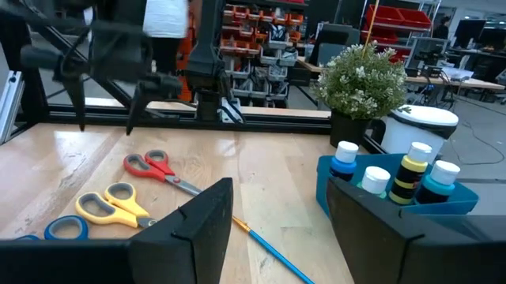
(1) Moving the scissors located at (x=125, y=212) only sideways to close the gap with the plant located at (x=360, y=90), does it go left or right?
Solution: Right
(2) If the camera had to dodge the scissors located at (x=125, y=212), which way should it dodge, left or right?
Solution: Right
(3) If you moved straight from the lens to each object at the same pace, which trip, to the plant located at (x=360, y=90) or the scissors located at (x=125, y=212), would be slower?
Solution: The plant
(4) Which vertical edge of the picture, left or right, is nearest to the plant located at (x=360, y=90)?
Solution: Right
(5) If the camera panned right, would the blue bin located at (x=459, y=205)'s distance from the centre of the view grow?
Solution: No
